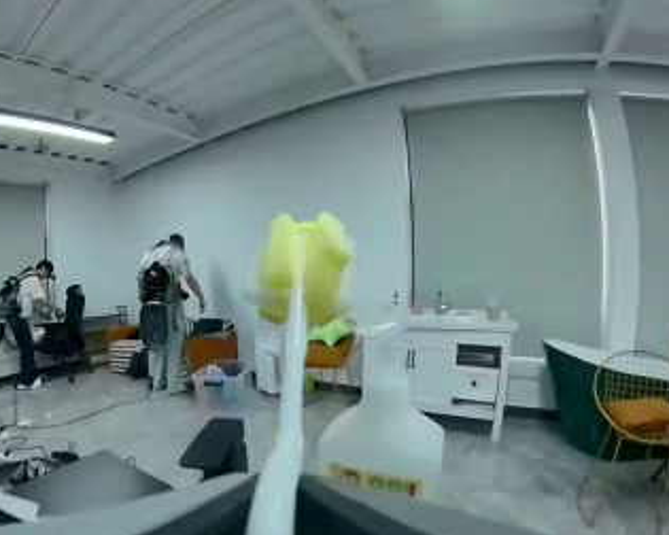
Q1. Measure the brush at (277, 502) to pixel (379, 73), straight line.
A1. 9.8 feet

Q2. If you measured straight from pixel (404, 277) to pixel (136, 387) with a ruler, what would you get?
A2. 9.4 feet

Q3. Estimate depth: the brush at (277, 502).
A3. 0.3 feet

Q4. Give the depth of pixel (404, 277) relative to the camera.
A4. 8.8 feet

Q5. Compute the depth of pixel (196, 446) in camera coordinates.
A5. 0.9 feet

